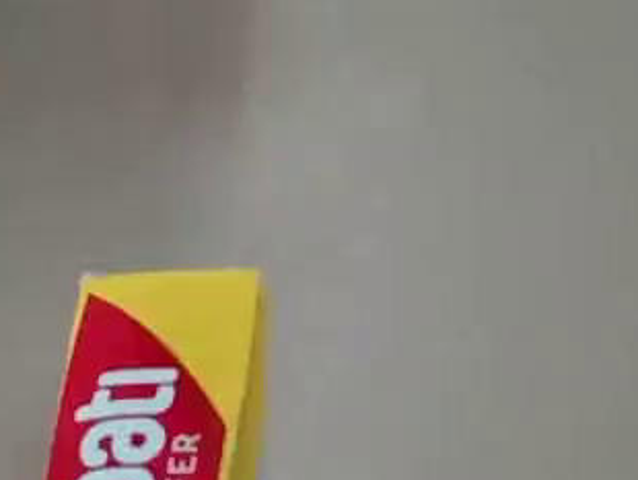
Seen from the camera, pixel (274, 283) lies at a depth of 0.515 m.
The scene depth at pixel (260, 332) is 0.130 m.
Pixel (394, 153) appears at a camera distance of 0.467 m.
Of pixel (252, 417) and pixel (38, 73), the shallower in depth is pixel (252, 417).
Pixel (215, 87) is at a depth of 0.441 m.
Looking through the camera, pixel (66, 75) is about 0.432 m away.
